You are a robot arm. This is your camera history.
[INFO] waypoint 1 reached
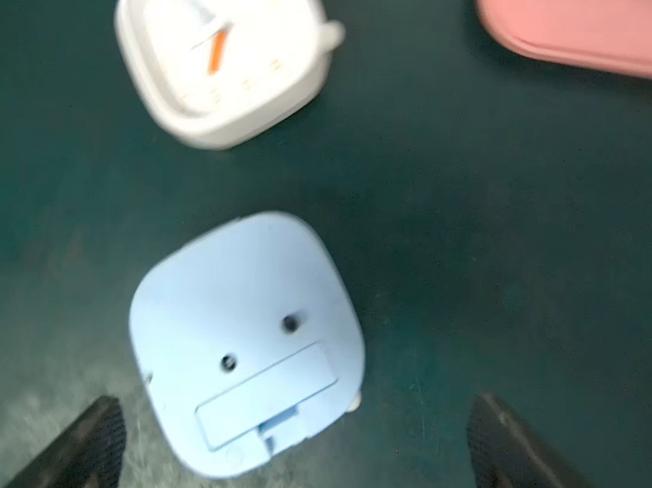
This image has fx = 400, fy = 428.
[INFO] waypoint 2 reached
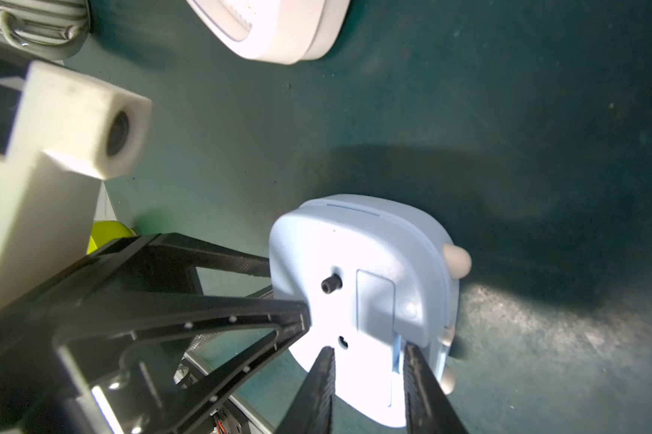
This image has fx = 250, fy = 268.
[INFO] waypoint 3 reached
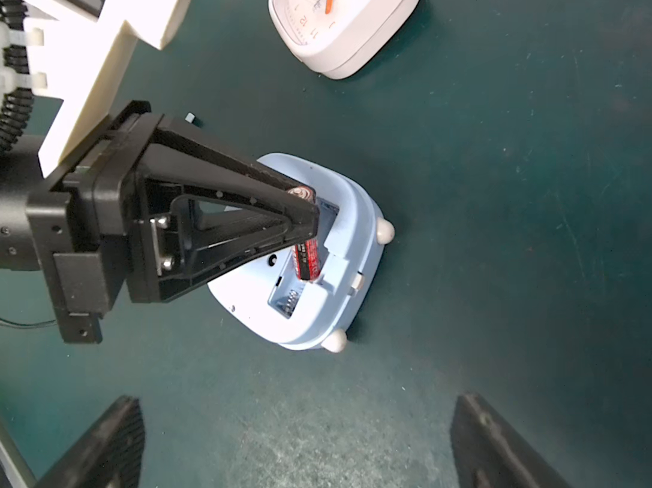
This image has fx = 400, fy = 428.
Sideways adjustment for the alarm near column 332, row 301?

0.021 m right to line up with the alarm near column 332, row 301.

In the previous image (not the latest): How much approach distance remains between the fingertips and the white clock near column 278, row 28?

The white clock near column 278, row 28 is 0.052 m ahead.

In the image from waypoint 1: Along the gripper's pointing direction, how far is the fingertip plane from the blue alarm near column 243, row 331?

0.068 m forward.

